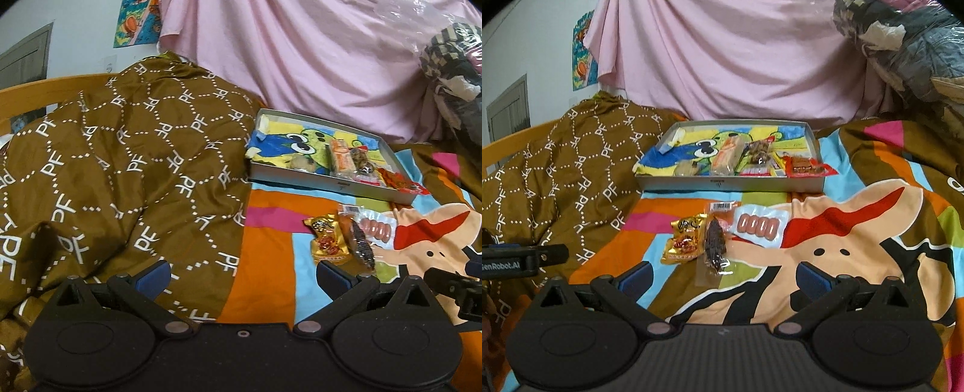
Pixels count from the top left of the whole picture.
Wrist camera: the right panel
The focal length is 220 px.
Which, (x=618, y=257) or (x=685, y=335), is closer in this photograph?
(x=685, y=335)

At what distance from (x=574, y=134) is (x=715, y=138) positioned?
0.372 metres

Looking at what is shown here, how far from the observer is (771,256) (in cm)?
29.8

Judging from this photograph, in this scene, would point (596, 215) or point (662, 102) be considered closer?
point (596, 215)

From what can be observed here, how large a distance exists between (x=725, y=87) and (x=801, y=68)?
0.743ft

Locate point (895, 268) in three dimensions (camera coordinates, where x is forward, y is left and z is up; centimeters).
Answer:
(19.3, -19.2, -6.7)

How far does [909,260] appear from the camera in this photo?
18.0 cm

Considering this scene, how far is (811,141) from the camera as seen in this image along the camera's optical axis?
0.459 m

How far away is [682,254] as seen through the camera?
0.318 meters

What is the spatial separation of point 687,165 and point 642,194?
109mm

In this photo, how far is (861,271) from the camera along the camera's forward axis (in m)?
0.218

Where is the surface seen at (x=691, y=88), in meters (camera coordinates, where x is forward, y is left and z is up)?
(0.591, 0.101, 0.357)

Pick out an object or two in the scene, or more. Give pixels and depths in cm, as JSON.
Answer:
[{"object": "pink cloth", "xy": [738, 61], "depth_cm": 53.7}, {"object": "orange bar", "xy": [727, 153], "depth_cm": 38.9}, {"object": "dark snack", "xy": [714, 244], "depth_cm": 29.5}, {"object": "shallow grey box", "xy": [729, 183], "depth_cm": 37.9}, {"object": "crumpled brown quilt", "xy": [557, 169], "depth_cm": 39.7}, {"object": "sausage pack", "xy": [758, 227], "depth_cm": 33.8}]

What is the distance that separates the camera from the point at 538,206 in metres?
0.321

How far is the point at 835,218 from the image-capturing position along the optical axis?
303mm

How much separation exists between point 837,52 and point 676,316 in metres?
0.715

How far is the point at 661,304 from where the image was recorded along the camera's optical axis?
0.749 feet

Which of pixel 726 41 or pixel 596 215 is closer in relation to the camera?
pixel 596 215
